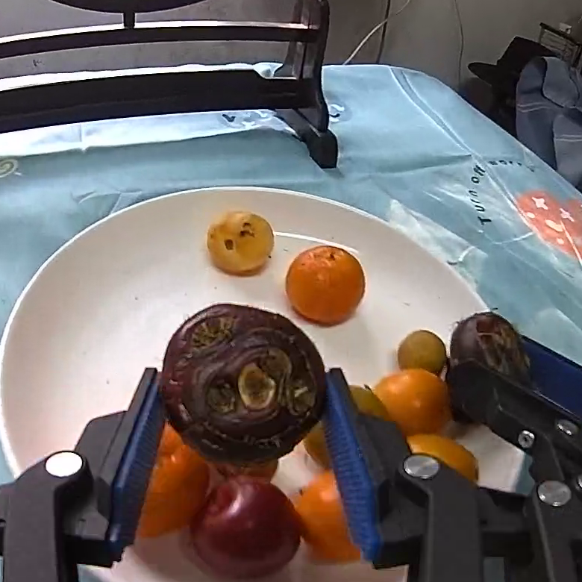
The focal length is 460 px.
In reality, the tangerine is 45 millimetres wide.
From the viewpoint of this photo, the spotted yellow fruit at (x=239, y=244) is 262 millimetres away.
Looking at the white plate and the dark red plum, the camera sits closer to the dark red plum.
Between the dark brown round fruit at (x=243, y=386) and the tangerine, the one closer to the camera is the dark brown round fruit.
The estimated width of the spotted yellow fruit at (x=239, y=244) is 40 millimetres.
